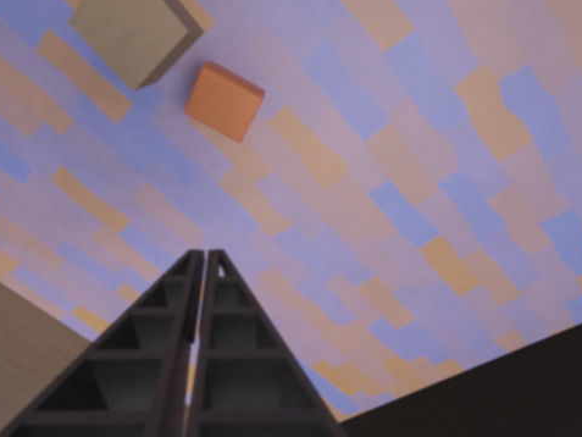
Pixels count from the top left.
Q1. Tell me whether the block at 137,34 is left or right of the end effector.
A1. From what I can see, left.

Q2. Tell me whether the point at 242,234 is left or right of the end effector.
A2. From what I can see, right.

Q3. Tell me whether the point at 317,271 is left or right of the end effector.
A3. From what I can see, right.

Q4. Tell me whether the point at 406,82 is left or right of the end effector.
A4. From what I can see, right.

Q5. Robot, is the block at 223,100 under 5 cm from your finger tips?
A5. No

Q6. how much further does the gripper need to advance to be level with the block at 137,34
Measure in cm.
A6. About 10.9 cm along the axis.

